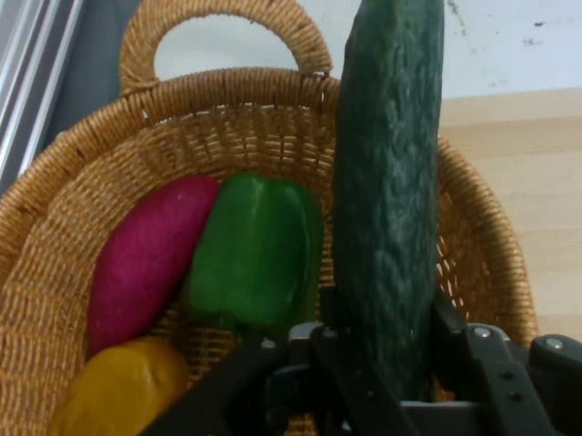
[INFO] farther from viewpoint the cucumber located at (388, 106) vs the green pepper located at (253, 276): The green pepper.
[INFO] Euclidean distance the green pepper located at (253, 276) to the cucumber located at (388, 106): 11.8 cm.
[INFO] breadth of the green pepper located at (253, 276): 5.8 cm.
